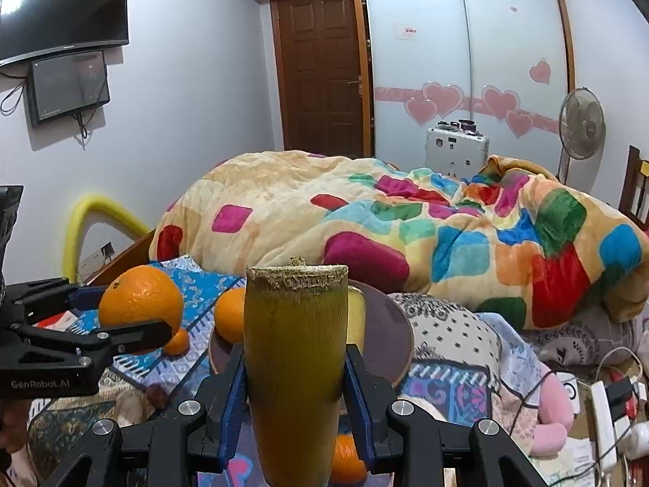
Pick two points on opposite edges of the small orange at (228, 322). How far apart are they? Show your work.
Physical size: about 5.0 cm
Opposite edges: (227, 341), (230, 289)
Apparent size = sqrt((230 - 227)^2 + (341 - 289)^2) = 52 px
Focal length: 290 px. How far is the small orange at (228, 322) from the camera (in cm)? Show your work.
Distance from the camera = focal length * physical size / apparent size = 290 * 5.0 / 52 = 27.9 cm
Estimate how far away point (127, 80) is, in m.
1.077
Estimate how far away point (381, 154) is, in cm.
187.1
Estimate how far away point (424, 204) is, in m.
0.658
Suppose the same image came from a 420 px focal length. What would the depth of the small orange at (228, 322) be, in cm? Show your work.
Distance from the camera = focal length * physical size / apparent size = 420 * 5.0 / 52 = 40.4 cm
